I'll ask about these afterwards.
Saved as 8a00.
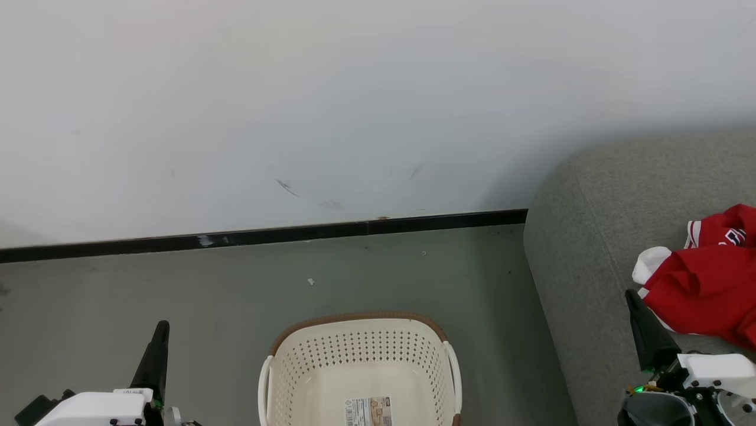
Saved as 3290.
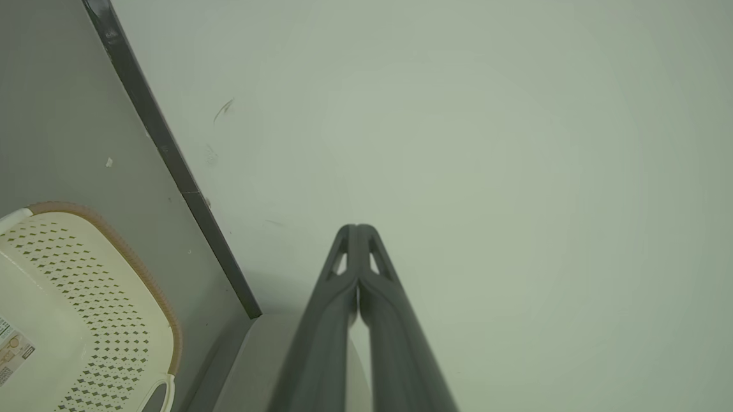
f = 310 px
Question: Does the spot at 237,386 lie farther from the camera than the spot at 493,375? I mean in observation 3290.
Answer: No

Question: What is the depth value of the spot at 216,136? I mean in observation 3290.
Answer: About 579 mm

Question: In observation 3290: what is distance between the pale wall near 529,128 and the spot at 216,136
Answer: About 559 mm

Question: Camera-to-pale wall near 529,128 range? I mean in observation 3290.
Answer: About 505 mm

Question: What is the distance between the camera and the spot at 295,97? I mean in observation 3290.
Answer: About 522 mm

